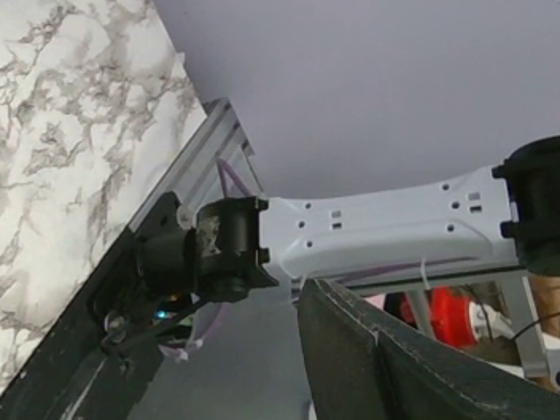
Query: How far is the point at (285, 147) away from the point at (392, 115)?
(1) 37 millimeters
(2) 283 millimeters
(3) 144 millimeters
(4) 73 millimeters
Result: 3
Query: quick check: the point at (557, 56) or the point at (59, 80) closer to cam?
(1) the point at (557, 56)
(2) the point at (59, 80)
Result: 2
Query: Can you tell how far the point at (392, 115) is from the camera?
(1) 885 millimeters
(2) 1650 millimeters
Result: 1
